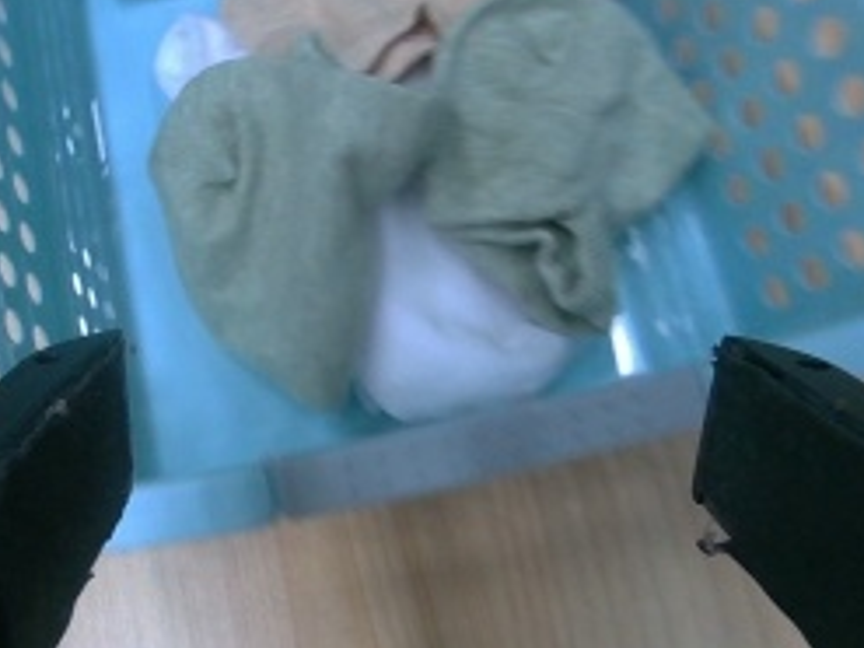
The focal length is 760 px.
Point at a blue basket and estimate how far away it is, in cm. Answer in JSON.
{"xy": [830, 246], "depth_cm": 17.9}
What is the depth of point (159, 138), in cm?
19.2
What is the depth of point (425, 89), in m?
0.212
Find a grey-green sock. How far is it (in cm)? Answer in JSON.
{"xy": [295, 141], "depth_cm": 17.1}
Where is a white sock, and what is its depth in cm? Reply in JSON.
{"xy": [459, 355], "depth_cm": 19.5}
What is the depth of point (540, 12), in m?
0.201
